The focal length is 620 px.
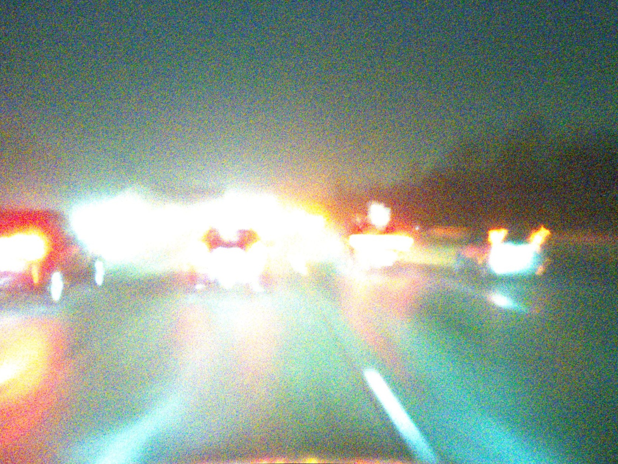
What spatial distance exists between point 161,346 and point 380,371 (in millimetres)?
2616

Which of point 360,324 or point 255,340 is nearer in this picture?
point 255,340

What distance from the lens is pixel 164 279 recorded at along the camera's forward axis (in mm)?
11259

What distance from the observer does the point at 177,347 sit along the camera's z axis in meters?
7.32

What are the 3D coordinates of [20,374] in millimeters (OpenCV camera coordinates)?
(-2760, 1301, 5921)

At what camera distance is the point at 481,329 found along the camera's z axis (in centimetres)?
888

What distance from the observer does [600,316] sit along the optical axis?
10333mm

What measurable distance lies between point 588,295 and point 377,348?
7.37 metres

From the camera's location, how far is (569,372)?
6430mm

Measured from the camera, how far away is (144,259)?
36.5 ft

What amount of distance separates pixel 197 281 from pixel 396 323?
154 inches

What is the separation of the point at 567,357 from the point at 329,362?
278 centimetres

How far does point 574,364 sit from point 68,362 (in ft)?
17.7

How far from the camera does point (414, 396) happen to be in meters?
5.49

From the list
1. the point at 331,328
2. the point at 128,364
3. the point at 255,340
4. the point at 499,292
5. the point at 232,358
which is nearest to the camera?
the point at 128,364

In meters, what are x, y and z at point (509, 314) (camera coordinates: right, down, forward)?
(3.33, 1.32, 10.46)

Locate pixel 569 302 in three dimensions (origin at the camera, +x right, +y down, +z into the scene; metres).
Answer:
(4.93, 1.27, 11.93)

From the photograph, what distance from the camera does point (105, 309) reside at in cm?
1009

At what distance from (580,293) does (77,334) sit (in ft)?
34.2

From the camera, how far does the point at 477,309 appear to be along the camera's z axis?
11.0 m

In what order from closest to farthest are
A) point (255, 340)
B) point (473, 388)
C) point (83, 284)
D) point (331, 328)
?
point (473, 388) → point (255, 340) → point (331, 328) → point (83, 284)

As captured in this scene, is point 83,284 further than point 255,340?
Yes

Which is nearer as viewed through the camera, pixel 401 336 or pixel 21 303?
pixel 401 336
